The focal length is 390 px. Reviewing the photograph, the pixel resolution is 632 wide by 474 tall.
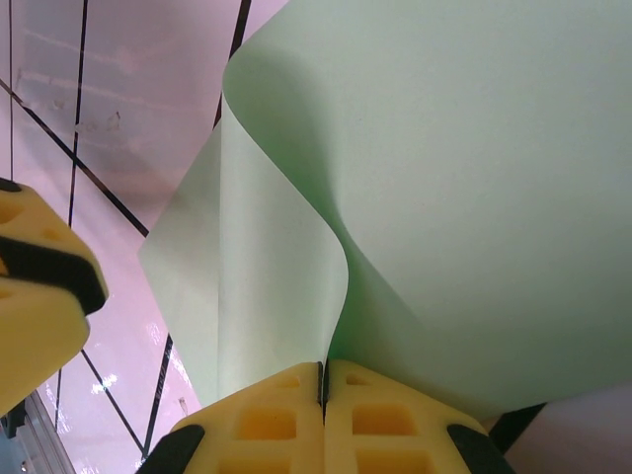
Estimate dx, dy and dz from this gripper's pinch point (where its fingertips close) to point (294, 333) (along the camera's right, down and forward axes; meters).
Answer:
(-0.007, -0.011, 0.007)

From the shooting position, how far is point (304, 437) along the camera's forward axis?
60mm

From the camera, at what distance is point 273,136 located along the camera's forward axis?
9.7 centimetres

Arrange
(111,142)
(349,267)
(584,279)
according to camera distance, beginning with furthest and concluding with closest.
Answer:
1. (111,142)
2. (349,267)
3. (584,279)

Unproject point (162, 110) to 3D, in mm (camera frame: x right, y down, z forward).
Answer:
(-51, -44, 130)

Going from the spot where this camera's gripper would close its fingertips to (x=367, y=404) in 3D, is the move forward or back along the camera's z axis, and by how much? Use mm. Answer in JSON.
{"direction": "back", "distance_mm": 23}

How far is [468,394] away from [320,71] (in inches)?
2.90

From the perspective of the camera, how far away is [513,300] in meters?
0.067

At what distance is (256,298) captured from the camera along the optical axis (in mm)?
106

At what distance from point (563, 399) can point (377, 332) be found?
0.035m

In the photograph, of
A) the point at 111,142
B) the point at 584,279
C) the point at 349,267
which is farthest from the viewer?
the point at 111,142

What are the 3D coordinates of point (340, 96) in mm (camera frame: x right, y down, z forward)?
(5, -31, 84)

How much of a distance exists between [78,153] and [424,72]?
0.170 m

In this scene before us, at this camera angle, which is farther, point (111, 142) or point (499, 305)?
point (111, 142)

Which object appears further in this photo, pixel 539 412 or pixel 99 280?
pixel 99 280

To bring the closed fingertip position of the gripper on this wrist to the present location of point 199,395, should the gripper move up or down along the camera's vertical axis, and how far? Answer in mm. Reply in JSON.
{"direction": "down", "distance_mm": 20}

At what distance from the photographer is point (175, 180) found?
0.428 ft

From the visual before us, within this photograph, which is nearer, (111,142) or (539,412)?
(539,412)

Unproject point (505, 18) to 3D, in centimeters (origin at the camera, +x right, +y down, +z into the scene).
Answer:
(3.1, -3.6, 6.3)

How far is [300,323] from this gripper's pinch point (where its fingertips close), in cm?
1.6

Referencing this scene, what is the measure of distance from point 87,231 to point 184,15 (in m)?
0.117

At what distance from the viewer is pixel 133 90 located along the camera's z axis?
5.53 inches

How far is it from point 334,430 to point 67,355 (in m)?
0.063

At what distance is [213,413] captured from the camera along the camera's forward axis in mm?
68

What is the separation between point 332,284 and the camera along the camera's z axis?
9.1cm

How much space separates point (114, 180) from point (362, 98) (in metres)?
0.122

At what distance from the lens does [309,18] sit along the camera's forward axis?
0.087 metres
